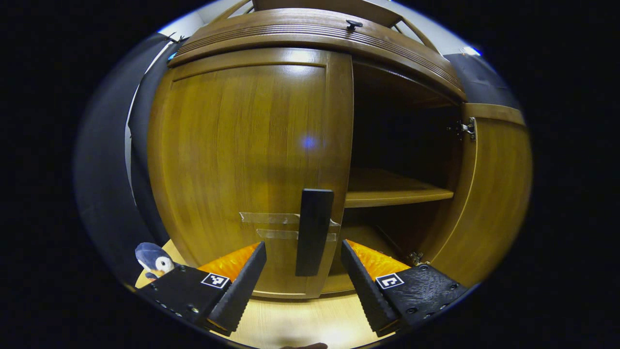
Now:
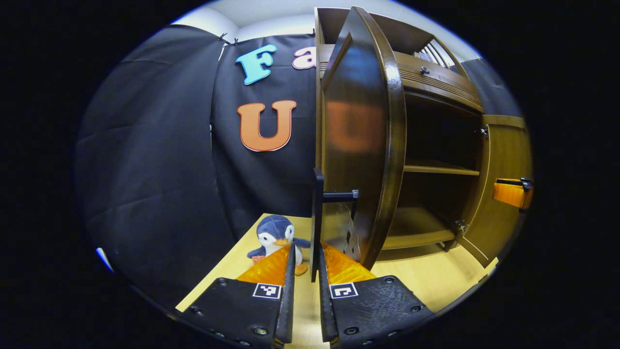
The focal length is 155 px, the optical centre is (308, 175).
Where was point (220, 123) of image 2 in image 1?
[138, 128]
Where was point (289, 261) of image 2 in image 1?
on the gripper
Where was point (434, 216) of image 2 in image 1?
[377, 242]
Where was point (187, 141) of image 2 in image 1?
[108, 151]
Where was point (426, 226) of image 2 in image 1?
hidden
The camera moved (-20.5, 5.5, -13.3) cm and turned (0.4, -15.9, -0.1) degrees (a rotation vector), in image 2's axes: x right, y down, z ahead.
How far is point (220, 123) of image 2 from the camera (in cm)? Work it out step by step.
Match in image 1: (138, 128)
Lens distortion: too large to triangulate
Estimated depth ≈ 64.5 cm
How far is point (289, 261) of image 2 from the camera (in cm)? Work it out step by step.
Match in image 1: it moves with the camera, so can't triangulate
Estimated depth ≈ 10.4 cm
